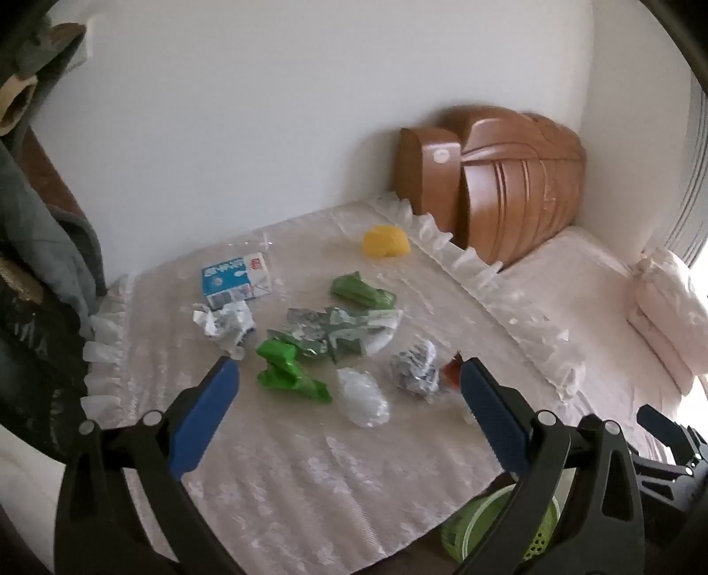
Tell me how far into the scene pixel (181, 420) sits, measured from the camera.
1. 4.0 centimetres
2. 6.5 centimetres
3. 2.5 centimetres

2. 6.5 centimetres

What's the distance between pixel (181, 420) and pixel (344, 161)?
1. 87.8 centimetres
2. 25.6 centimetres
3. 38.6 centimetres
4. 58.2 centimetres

4. 58.2 centimetres

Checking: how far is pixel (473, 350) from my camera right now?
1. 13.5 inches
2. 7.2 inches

1. 13.5 inches

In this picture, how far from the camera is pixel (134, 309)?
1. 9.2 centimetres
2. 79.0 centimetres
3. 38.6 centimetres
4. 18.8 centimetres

3. 38.6 centimetres

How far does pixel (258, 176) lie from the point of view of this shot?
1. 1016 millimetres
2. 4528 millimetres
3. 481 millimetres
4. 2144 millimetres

3. 481 millimetres

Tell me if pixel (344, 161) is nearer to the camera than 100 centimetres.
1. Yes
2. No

1. Yes

